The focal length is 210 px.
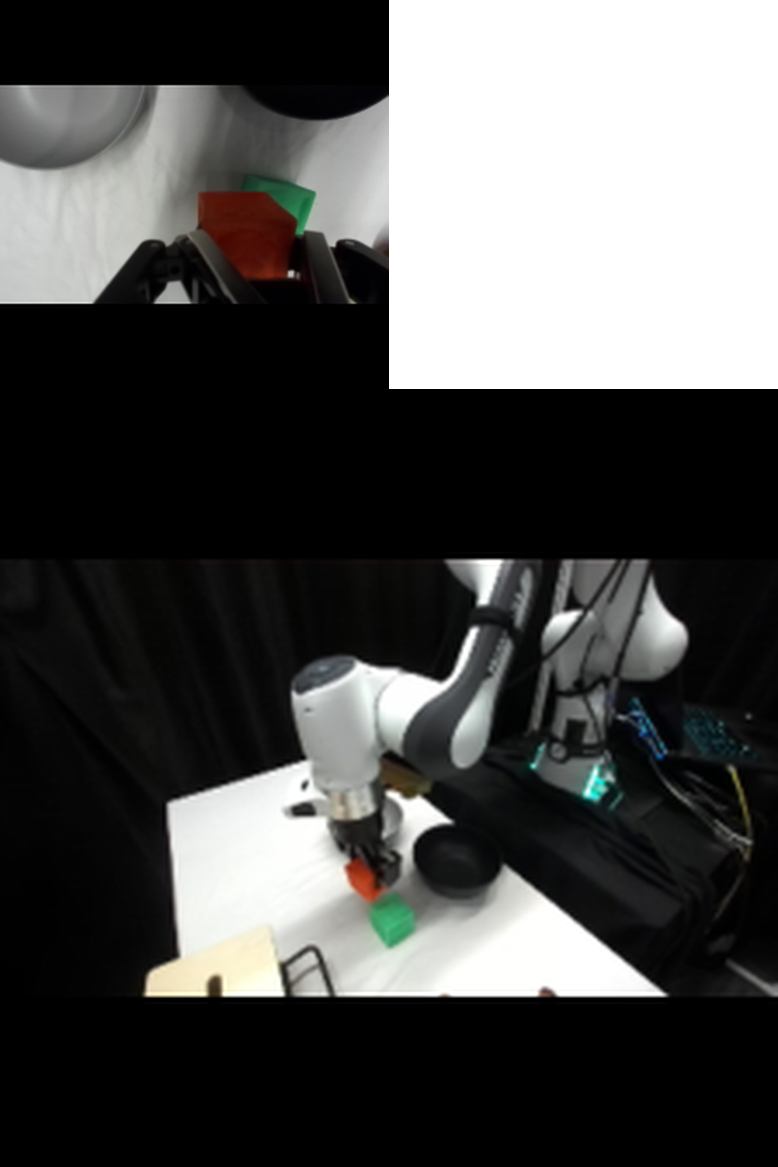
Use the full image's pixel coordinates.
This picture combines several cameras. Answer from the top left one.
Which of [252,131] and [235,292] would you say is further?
[252,131]

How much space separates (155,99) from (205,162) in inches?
3.34

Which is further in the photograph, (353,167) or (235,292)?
(353,167)

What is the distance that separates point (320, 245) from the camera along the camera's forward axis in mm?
98

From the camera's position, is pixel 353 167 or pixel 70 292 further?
pixel 70 292

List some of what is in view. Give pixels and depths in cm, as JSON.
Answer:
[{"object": "green cube", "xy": [287, 198], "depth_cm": 19.5}, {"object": "red cube", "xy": [245, 233], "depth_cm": 11.8}, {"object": "grey bowl", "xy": [64, 123], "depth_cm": 22.4}]

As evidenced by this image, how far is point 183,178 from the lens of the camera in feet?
0.788

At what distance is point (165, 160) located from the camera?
236 millimetres

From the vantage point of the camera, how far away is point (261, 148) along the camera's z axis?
0.234 meters

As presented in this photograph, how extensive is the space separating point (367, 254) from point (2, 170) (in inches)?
13.05

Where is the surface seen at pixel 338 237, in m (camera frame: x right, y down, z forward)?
(0.176, 0.049, 0.259)

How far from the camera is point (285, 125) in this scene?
0.230 meters

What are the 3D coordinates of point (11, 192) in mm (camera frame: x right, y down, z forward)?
(-211, -6, 240)

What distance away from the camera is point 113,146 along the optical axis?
232 millimetres

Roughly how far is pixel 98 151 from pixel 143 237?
0.118 m

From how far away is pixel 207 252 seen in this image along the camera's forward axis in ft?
0.308

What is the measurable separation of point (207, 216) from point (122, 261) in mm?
181

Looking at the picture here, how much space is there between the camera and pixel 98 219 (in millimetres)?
249
